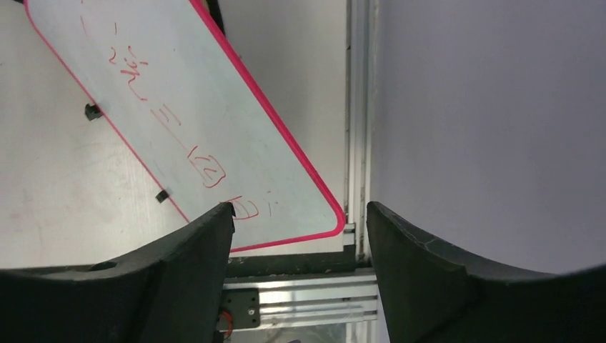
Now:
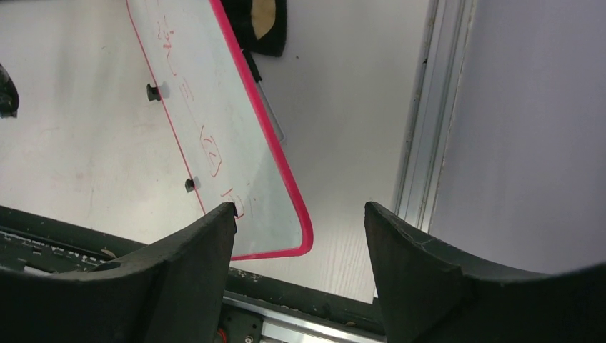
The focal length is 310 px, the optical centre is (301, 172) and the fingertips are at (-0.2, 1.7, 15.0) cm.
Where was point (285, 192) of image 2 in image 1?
[318, 192]
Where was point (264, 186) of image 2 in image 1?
[290, 191]
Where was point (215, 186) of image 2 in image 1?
[211, 195]
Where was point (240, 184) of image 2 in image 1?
[255, 192]
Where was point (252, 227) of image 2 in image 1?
[270, 224]
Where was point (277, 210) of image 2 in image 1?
[306, 208]
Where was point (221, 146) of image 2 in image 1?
[225, 162]
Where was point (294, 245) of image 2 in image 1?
[326, 230]
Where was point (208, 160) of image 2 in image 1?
[201, 174]
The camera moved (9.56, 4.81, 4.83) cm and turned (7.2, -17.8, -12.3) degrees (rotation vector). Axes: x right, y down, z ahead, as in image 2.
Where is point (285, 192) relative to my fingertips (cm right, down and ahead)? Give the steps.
In image 1: (318, 192)
Lens distortion: small
With the camera's turn undone = (318, 192) rotated by (-7.2, 17.8, 12.3) degrees = (410, 249)
Shift in x = 410 - 285 = 125 px
Pixels from centre = 410 - 301 = 109 px
Depth = (focal length · move right - pixels from centre · move ahead) / shift = (310 · 9.56 - 109 · 4.83) / 125 = (2963.6 - 526.47) / 125 = 2437.13 / 125 = 19.5 cm
Right of the camera = (x - centre x) · depth / focal length = (285 - 301) · 19.5 / 310 = -1.0 cm
Down from the camera = (y - centre y) · depth / focal length = (192 - 172) · 19.5 / 310 = 1.3 cm
From the fingertips = (right, down, depth) - fingertips = (-1.0, 1.3, 19.5) - (-0.2, 1.7, 15.0) = (-0.8, -0.4, 4.5) cm
Is that point where the fingertips would close? no
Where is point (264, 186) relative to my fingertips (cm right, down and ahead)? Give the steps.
In image 1: (290, 191)
Lens distortion: small
With the camera's turn undone = (290, 191) rotated by (-7.2, 17.8, 12.3) degrees = (380, 240)
Shift in x = 380 - 264 = 116 px
Pixels from centre = 380 - 301 = 79 px
Depth = (focal length · move right - pixels from centre · move ahead) / shift = (310 · 9.56 - 79 · 4.83) / 116 = (2963.6 - 381.57) / 116 = 2582.03 / 116 = 22.3 cm
Right of the camera = (x - centre x) · depth / focal length = (264 - 301) · 22.3 / 310 = -2.7 cm
Down from the camera = (y - centre y) · depth / focal length = (186 - 172) · 22.3 / 310 = 1.0 cm
From the fingertips = (right, down, depth) - fingertips = (-2.7, 1.0, 22.3) - (-0.2, 1.7, 15.0) = (-2.5, -0.7, 7.3) cm
Is that point where the fingertips would close? no
